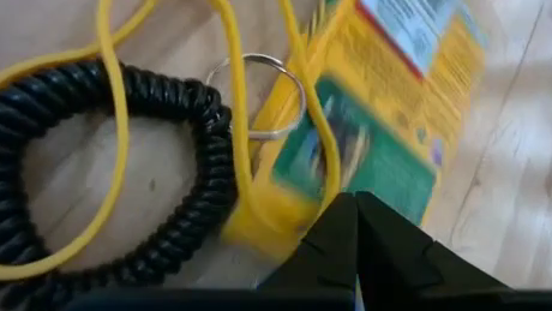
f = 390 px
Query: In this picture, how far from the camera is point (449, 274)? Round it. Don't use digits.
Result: six centimetres
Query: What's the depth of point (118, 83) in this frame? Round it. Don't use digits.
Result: eleven centimetres
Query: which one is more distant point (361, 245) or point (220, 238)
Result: point (220, 238)
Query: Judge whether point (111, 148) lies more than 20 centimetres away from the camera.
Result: no
